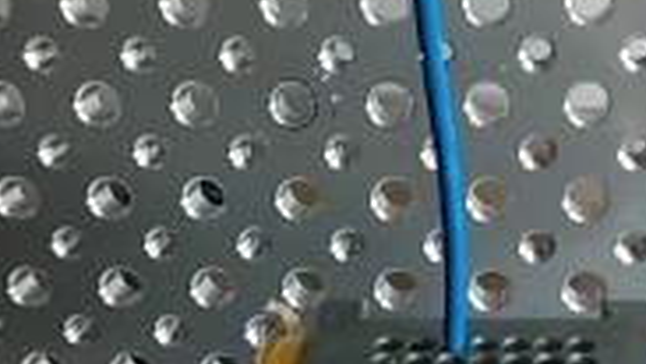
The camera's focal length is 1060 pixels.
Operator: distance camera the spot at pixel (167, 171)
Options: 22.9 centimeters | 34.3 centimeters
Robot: 22.9 centimeters
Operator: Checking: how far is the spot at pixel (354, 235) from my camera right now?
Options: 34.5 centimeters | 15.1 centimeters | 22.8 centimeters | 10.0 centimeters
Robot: 22.8 centimeters
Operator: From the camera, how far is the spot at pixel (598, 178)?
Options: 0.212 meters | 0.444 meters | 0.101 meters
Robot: 0.212 meters
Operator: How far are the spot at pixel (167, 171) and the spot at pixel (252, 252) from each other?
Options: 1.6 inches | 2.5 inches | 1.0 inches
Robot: 1.0 inches
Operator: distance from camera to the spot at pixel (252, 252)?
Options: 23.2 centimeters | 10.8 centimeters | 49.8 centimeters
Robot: 23.2 centimeters
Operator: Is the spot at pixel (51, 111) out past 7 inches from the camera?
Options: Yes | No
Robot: Yes
